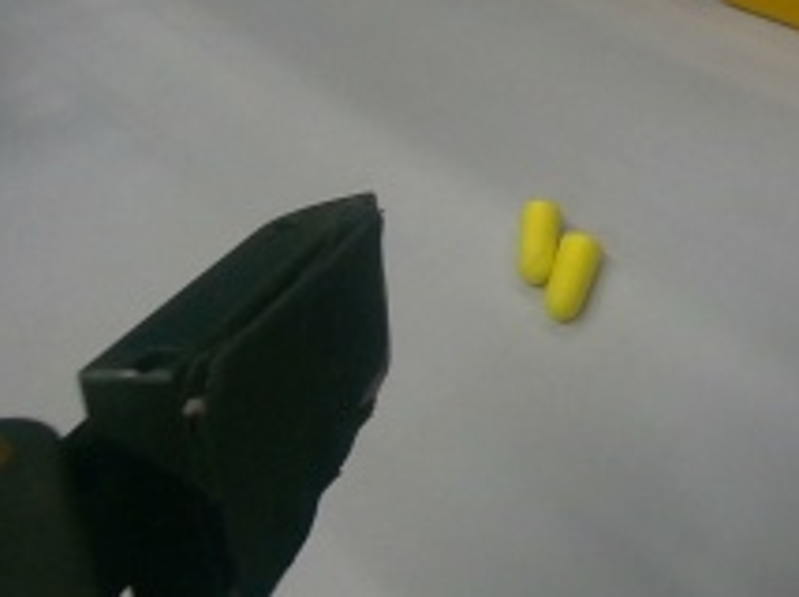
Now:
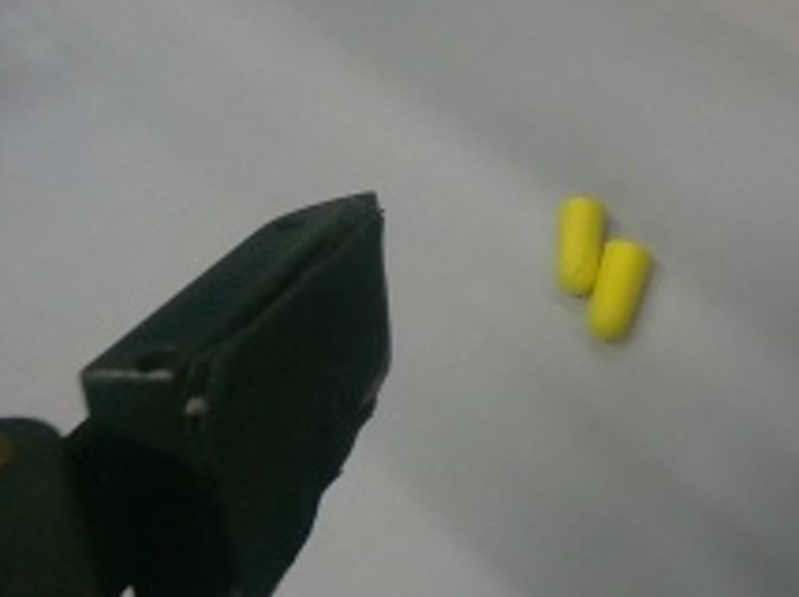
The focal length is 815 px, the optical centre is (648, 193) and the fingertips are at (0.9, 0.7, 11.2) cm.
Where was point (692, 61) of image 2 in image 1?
[641, 94]
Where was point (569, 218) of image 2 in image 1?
[528, 217]
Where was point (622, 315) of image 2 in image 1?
[576, 299]
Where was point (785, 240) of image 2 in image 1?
[724, 236]
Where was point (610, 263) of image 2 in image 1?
[565, 254]
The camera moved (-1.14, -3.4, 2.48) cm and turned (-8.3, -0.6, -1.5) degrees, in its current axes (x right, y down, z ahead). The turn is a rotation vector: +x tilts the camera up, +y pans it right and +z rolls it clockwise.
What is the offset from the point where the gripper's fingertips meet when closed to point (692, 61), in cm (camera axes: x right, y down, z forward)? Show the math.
Match in image 1: (641, 94)
Lens distortion: small
With the camera's turn undone = (641, 94) rotated by (8.3, 0.6, 1.5) degrees = (654, -29)
Shift in y = -29 - 61 = -90 px
Pixels from centre = -29 - 193 = -222 px
Depth = (focal length * move down - pixels from centre * move ahead) / shift = (815 * (-3.4) - (-222) * 2.48) / (-90) = (-2771 - (-550.56)) / (-90) = -2220.44 / (-90) = 24.7 cm
Right of the camera = (x - centre x) * depth / focal length = (692 - 648) * 24.7 / 815 = 1.3 cm
Down from the camera = (y - centre y) * depth / focal length = (61 - 193) * 24.7 / 815 = -4.0 cm
From the fingertips = (right, down, depth) - fingertips = (1.3, -4.0, 24.7) - (0.9, 0.7, 11.2) = (0.4, -4.7, 13.5) cm
Would the fingertips close on that exact spot? no
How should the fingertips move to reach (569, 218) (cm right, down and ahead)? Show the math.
Match in image 1: (528, 217)
Lens distortion: small
With the camera's turn undone = (528, 217) rotated by (8.3, 0.6, 1.5) degrees = (537, 96)
Shift in y = 96 - 218 = -122 px
Pixels from centre = 96 - 193 = -97 px
Depth = (focal length * move down - pixels from centre * move ahead) / shift = (815 * (-3.4) - (-97) * 2.48) / (-122) = (-2771 - (-240.56)) / (-122) = -2530.44 / (-122) = 20.7 cm
Right of the camera = (x - centre x) * depth / focal length = (569 - 648) * 20.7 / 815 = -2.0 cm
Down from the camera = (y - centre y) * depth / focal length = (218 - 193) * 20.7 / 815 = 0.6 cm
From the fingertips = (right, down, depth) - fingertips = (-2.0, 0.6, 20.7) - (0.9, 0.7, 11.2) = (-2.9, -0.1, 9.5) cm
Would the fingertips close on that exact spot? no
